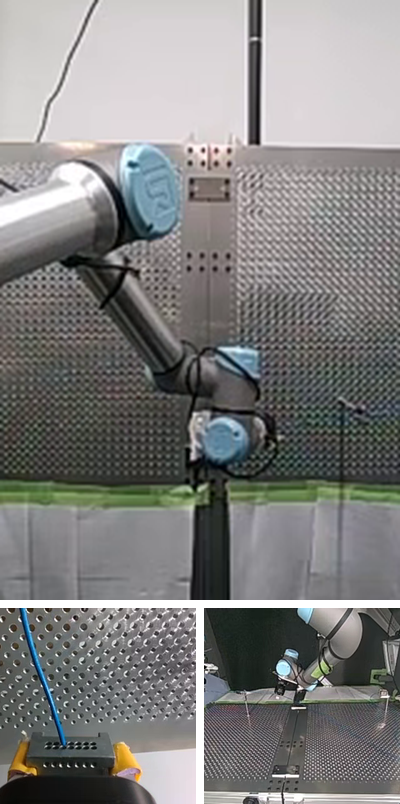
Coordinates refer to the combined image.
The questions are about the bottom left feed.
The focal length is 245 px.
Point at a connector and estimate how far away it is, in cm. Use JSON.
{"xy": [68, 749], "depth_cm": 12.0}
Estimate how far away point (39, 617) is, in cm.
27.8
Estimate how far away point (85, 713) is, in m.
0.346
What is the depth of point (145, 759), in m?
0.761
